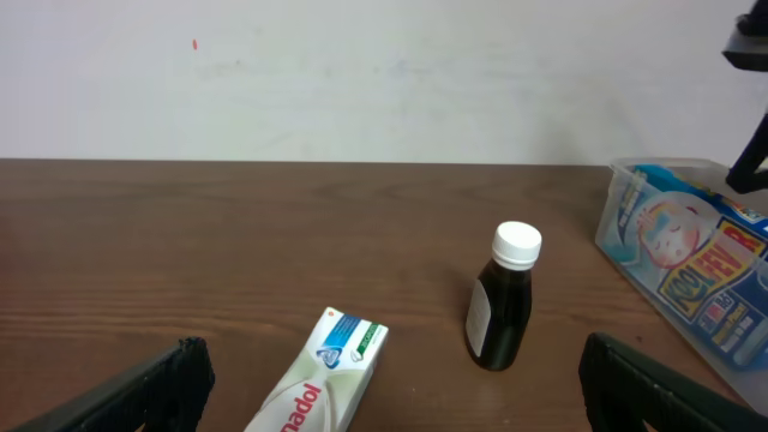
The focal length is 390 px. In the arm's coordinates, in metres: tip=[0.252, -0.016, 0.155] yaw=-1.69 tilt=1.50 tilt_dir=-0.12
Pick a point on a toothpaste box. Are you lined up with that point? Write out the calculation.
Toothpaste box: at (321, 384)
Going straight down, the gripper lands: below the image
Offset right in the image ≈ -0.032 m
Offset up in the image ≈ 0.091 m
Image right, in the arm's axes = (cos(yaw), sin(yaw)) = (cos(-1.69), sin(-1.69)) = (-0.119, -0.993)
Image up, in the arm's axes = (-sin(yaw), cos(yaw)) = (0.993, -0.119)
Move = offset right · image right + offset up · image up = -0.032 · (-0.119, -0.993) + 0.091 · (0.993, -0.119) = (0.094, 0.021) m
Target = tip + move = (0.252, -0.016) + (0.094, 0.021) = (0.346, 0.005) m
Length of the move = √(0.094² + 0.021²) = 0.096 m
Lined up (within 0.02 m)? 0.096 ≥ 0.02, so no
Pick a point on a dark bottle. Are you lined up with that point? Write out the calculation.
Dark bottle: at (502, 299)
Going straight down, the gripper lands: below the image
Offset right in the image ≈ 0.084 m
Offset up in the image ≈ 0.136 m
Image right, in the arm's axes = (cos(yaw), sin(yaw)) = (cos(-1.69), sin(-1.69)) = (-0.119, -0.993)
Image up, in the arm's axes = (-sin(yaw), cos(yaw)) = (0.993, -0.119)
Move = offset right · image right + offset up · image up = 0.084 · (-0.119, -0.993) + 0.136 · (0.993, -0.119) = (0.125, -0.100) m
Target = tip + move = (0.252, -0.016) + (0.125, -0.100) = (0.377, -0.116) m
Length of the move = √(0.125² + (-0.100)²) = 0.160 m
Lined up (within 0.02 m)? 0.160 ≥ 0.02, so no
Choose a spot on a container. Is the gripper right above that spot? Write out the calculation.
Container: at (672, 240)
Going straight down, the gripper lands: below the image
Offset right in the image ≈ 0.252 m
Offset up in the image ≈ 0.214 m
Image right, in the arm's axes = (cos(yaw), sin(yaw)) = (cos(-1.69), sin(-1.69)) = (-0.119, -0.993)
Image up, in the arm's axes = (-sin(yaw), cos(yaw)) = (0.993, -0.119)
Move = offset right · image right + offset up · image up = 0.252 · (-0.119, -0.993) + 0.214 · (0.993, -0.119) = (0.183, -0.276) m
Target = tip + move = (0.252, -0.016) + (0.183, -0.276) = (0.435, -0.292) m
Length of the move = √(0.183² + (-0.276)²) = 0.331 m
Lined up (within 0.02 m)? 0.331 ≥ 0.02, so no
